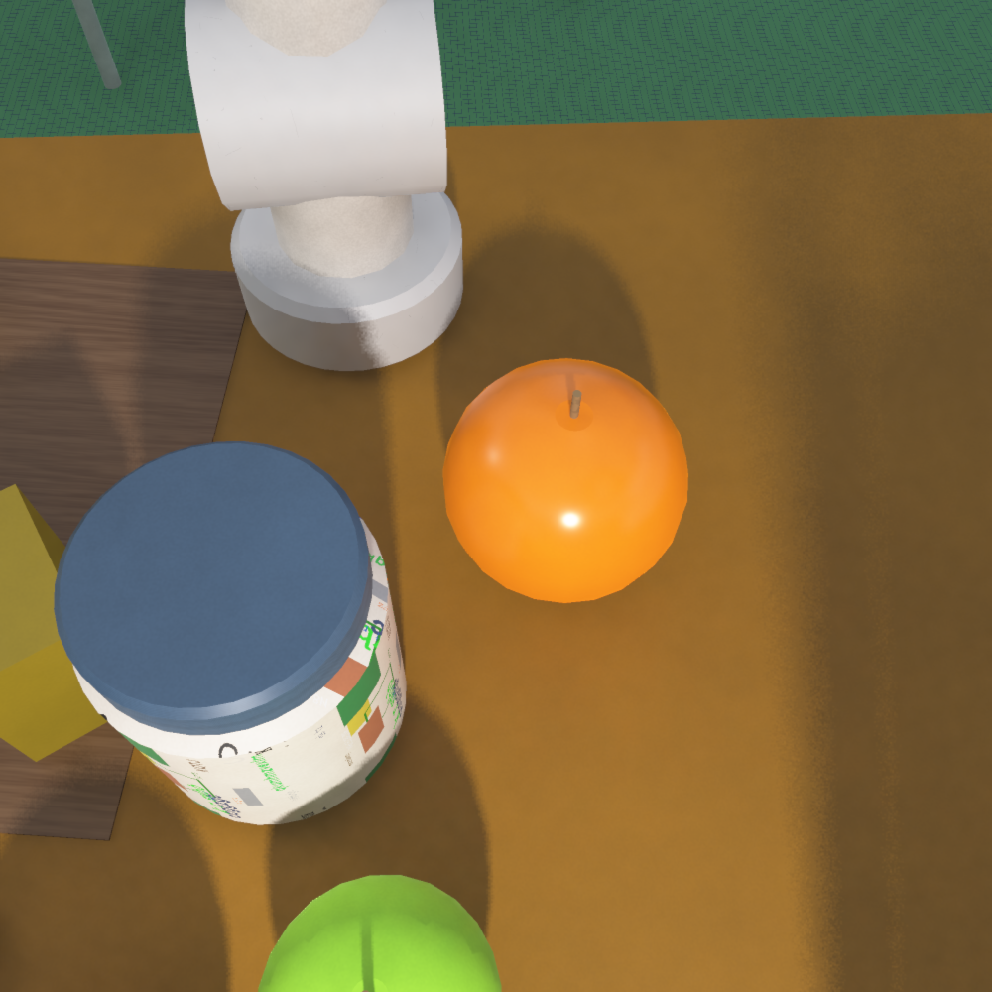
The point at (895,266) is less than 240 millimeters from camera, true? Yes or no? no
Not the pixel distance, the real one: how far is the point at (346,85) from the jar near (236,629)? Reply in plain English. Measured in 3D, the distance from the point at (346,85) to the jar near (236,629) is 166 millimeters.
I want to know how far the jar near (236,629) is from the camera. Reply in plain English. The picture puts the jar near (236,629) at a depth of 211 millimeters.
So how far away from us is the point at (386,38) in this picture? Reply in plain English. The picture puts the point at (386,38) at a depth of 278 millimeters.
